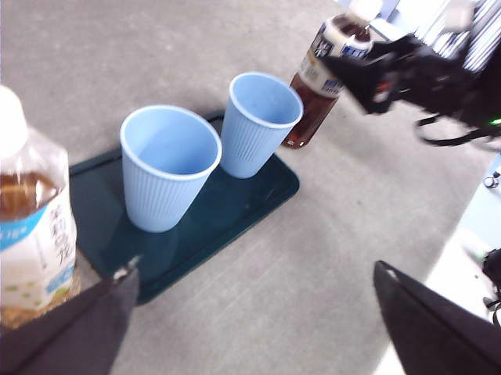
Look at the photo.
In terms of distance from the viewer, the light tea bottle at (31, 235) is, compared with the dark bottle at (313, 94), closer.
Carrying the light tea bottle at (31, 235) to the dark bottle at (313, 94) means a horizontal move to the right in the frame.
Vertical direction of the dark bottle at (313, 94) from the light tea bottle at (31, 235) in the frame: up
